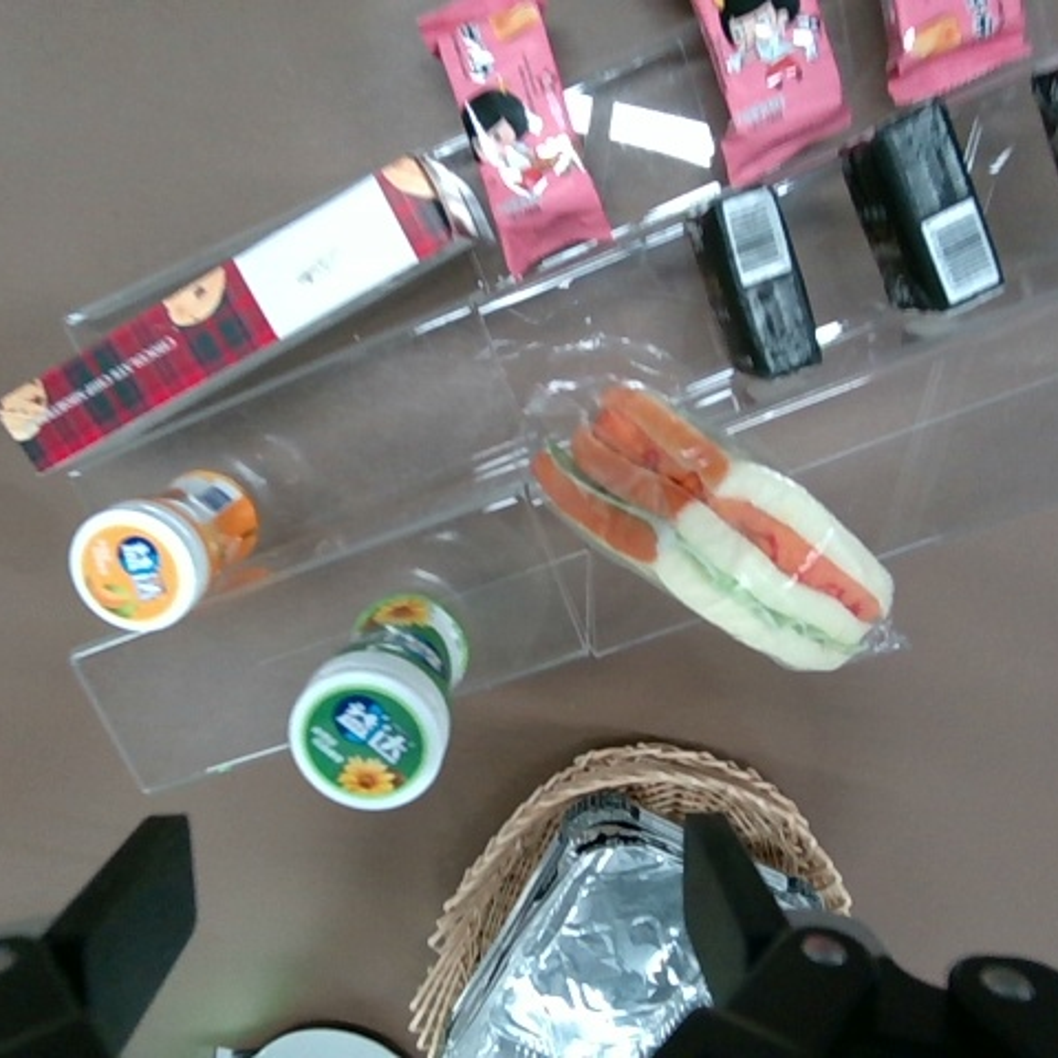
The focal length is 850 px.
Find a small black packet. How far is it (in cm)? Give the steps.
Position in the image: (909, 177)
Opposite edges: (888, 124), (953, 307)
Span in pixels = √((953 - 888)² + (307 - 124)²) = 194 px
True span ≈ 7.1 cm
Distance = focal length × true span / span in pixels = 850 × 7.1 / 194 = 31.1 cm
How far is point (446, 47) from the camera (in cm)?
38.1
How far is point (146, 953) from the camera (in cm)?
12.2
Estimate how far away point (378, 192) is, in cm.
35.8
